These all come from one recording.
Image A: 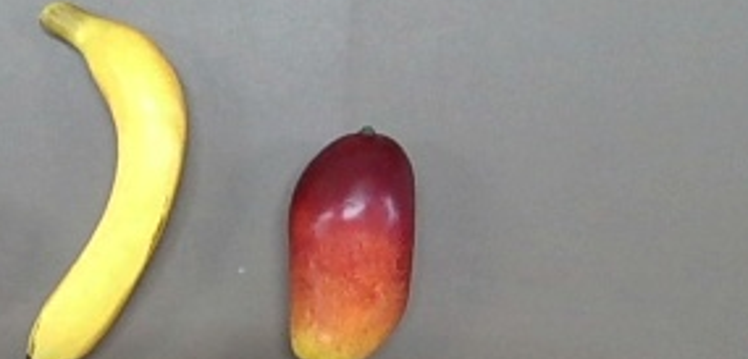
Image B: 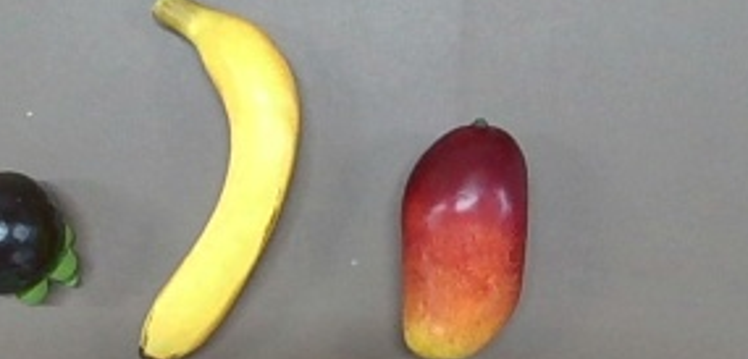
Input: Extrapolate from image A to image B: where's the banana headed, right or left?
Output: Right
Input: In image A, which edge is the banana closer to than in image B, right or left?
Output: Left
